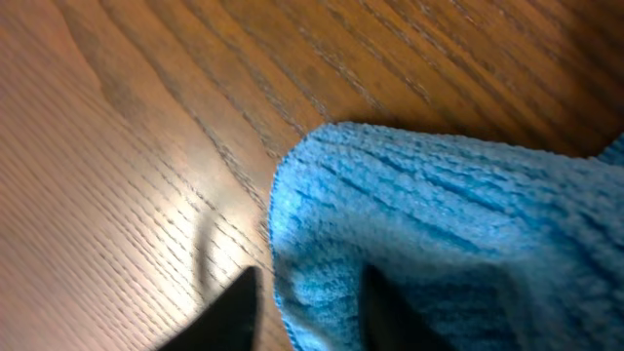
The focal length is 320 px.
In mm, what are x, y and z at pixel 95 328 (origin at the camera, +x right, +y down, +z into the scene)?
(-88, 63, 129)

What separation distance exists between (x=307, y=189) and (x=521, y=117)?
67 mm

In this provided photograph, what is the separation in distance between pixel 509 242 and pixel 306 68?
0.076 metres

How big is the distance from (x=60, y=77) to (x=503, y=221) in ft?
0.522

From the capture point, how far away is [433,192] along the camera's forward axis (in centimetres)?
8.1

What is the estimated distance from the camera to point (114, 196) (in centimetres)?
12.2

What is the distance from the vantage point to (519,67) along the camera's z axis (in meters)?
0.092

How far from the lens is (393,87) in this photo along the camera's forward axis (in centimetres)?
9.9

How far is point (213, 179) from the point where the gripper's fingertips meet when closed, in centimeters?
5.1

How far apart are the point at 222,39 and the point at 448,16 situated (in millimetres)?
73

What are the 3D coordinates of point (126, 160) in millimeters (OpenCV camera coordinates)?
(-70, -5, 120)

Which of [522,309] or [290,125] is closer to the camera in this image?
[522,309]

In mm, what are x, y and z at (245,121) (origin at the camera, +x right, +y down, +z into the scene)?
(-22, -18, 110)

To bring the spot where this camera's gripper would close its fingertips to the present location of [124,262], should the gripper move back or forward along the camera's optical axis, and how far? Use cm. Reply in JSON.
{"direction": "forward", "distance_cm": 2.8}

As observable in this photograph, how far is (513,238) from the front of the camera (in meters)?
0.075

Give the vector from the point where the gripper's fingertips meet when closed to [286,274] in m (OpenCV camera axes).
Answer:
(-0.007, -0.004, 0.003)

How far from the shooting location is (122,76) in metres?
0.117

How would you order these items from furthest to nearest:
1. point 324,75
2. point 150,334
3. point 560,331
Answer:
1. point 150,334
2. point 324,75
3. point 560,331

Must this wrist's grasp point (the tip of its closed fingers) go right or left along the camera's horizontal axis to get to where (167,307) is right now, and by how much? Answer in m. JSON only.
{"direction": "left", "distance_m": 0.054}

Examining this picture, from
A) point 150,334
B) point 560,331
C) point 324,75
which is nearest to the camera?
point 560,331

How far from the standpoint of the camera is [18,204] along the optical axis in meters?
0.131

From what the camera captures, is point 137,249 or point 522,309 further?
point 137,249

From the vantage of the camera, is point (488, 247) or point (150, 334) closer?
point (488, 247)

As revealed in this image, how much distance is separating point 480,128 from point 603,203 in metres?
0.036

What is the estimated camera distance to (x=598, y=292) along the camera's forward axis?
6.9 cm

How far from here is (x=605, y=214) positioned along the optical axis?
6.8 centimetres
